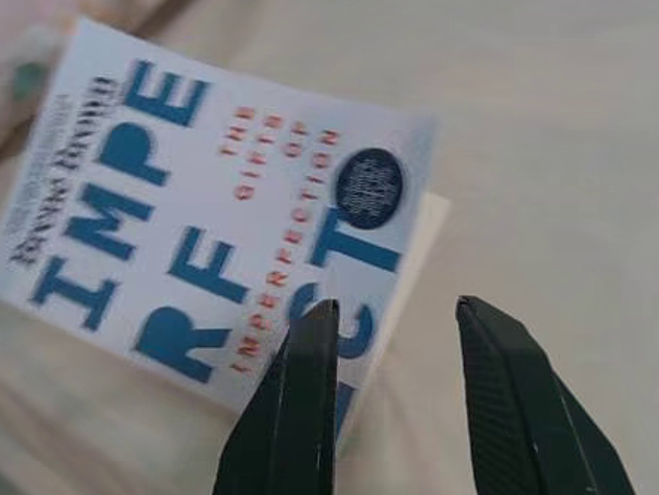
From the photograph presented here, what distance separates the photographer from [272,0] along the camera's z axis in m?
0.42

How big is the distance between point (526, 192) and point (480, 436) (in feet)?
0.81

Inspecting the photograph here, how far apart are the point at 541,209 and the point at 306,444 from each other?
0.26 meters

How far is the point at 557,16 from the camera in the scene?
0.40 metres

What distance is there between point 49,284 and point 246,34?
216 mm

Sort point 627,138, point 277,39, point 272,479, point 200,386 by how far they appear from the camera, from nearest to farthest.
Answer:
point 272,479 → point 200,386 → point 627,138 → point 277,39

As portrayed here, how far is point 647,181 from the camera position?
1.039 ft

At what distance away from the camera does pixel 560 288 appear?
0.922 ft

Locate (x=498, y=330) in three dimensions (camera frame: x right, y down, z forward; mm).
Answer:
(26, 13, 93)

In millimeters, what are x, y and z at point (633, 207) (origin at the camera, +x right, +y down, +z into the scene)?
(156, -20, 307)

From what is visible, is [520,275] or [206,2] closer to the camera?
[520,275]

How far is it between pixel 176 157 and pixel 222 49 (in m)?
0.15

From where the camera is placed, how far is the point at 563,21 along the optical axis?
39.4 cm

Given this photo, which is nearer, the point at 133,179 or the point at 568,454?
the point at 568,454

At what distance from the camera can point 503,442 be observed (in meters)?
0.08

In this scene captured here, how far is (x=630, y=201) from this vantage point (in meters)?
0.31

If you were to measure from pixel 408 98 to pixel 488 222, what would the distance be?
10.0 cm

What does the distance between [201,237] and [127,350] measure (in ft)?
0.19

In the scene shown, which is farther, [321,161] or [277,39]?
[277,39]

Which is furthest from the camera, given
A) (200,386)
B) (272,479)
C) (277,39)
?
(277,39)

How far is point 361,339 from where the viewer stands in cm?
23.4

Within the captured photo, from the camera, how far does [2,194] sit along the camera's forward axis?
1.017 feet

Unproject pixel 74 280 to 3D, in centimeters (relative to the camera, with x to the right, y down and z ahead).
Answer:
(-11.4, 1.5, 27.1)
